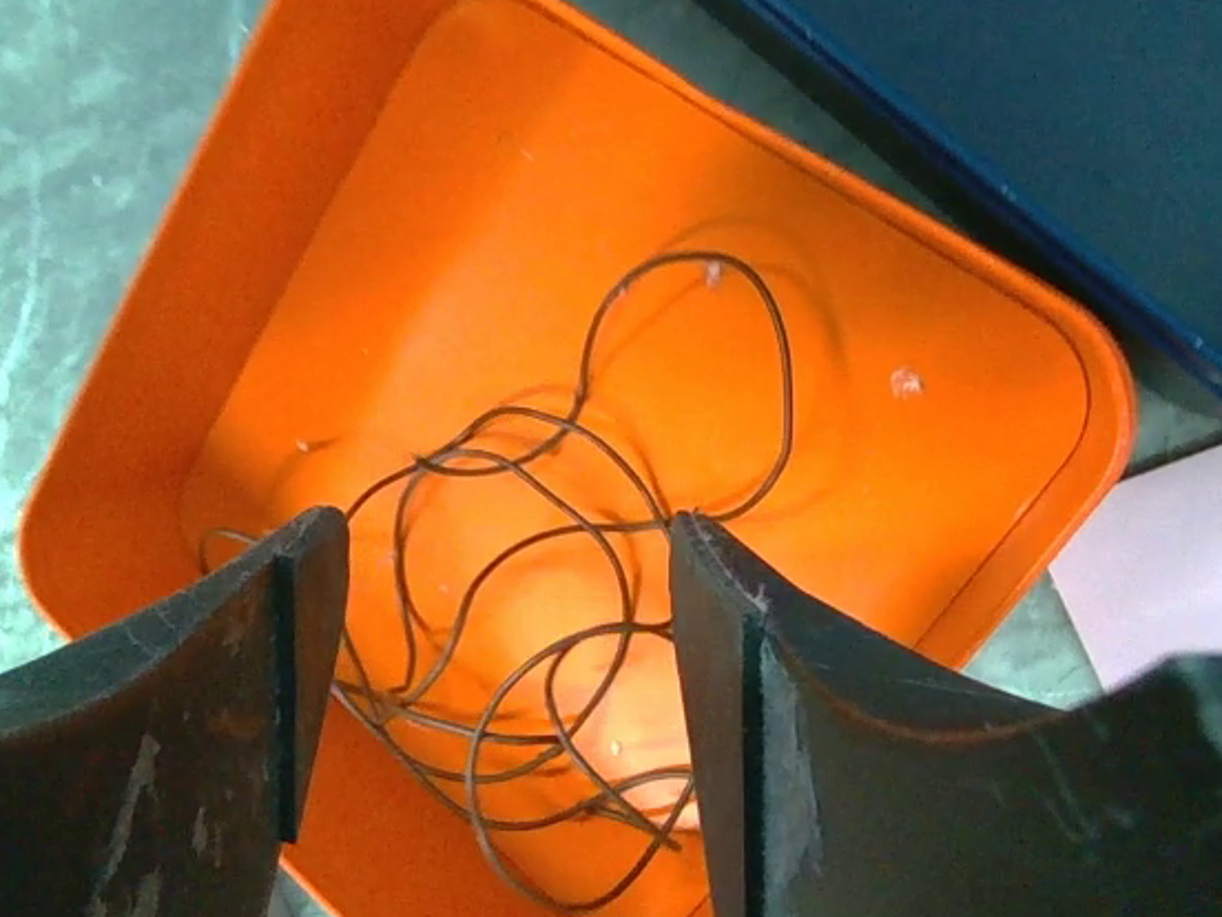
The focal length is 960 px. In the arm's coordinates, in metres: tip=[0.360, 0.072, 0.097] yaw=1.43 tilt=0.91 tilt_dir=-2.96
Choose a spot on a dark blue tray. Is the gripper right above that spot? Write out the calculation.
Dark blue tray: pixel (1156, 63)
Going straight down, the gripper lands at: (661, 482)
Error right in the image ≈ 0.102 m
Error up in the image ≈ 0.088 m
Image right, in the arm's axes = (cos(yaw), sin(yaw)) = (cos(1.43), sin(1.43)) = (0.140, 0.990)
Image up, in the arm's axes = (-sin(yaw), cos(yaw)) = (-0.990, 0.140)
Move = error right · image right + error up · image up = 0.102 · (0.140, 0.990) + 0.088 · (-0.990, 0.140) = (-0.073, 0.113) m
New position = tip + move = (0.360, 0.072) + (-0.073, 0.113) = (0.287, 0.185) m
Distance to move = √((-0.073)² + 0.113²) = 0.135 m
Lined up (within 0.02 m)? 0.135 ≥ 0.02, so no
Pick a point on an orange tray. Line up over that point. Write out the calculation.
Orange tray: pixel (459, 153)
Going straight down, the gripper lands at: (661, 482)
Error right in the image ≈ -0.053 m
Error up in the image ≈ 0.083 m
Image right, in the arm's axes = (cos(yaw), sin(yaw)) = (cos(1.43), sin(1.43)) = (0.140, 0.990)
Image up, in the arm's axes = (-sin(yaw), cos(yaw)) = (-0.990, 0.140)
Move = error right · image right + error up · image up = -0.053 · (0.140, 0.990) + 0.083 · (-0.990, 0.140) = (-0.090, -0.041) m
New position = tip + move = (0.360, 0.072) + (-0.090, -0.041) = (0.270, 0.031) m
Distance to move = √((-0.090)² + (-0.041)²) = 0.099 m
Already lined up (within 0.02 m)? 0.099 ≥ 0.02, so no
